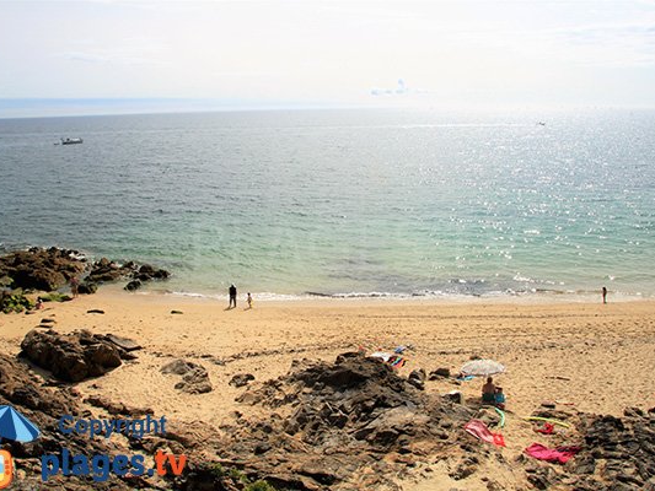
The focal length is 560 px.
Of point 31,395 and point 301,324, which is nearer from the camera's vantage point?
point 31,395

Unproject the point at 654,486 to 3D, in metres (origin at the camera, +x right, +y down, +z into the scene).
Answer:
(7.28, 5.38, 12.44)

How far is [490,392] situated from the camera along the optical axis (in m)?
18.5

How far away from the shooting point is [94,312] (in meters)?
30.5

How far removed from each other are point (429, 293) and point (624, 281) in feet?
44.8

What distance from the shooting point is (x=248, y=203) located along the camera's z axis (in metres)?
66.8

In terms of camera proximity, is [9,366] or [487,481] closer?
[487,481]

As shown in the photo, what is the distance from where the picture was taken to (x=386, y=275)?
129 feet

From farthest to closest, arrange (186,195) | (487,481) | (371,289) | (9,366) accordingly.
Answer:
1. (186,195)
2. (371,289)
3. (9,366)
4. (487,481)

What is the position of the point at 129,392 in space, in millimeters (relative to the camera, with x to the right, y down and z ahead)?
(-6777, 5032, 19349)

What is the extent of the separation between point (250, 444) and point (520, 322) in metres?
19.1

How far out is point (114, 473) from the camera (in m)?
12.3

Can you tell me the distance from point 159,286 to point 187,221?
778 inches

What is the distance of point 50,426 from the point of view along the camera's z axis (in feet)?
43.7

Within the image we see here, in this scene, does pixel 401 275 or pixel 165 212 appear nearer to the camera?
pixel 401 275

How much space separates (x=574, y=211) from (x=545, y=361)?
40570 mm

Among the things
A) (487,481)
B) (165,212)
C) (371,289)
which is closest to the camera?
(487,481)

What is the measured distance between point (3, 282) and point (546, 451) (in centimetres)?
3433

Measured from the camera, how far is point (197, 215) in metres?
59.5

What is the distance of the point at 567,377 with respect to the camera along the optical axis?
70.8 feet

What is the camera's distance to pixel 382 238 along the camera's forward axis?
4932 cm

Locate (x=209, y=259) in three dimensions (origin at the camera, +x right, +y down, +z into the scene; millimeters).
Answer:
(-9124, 1095, 43613)

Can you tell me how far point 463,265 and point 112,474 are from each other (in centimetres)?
3309
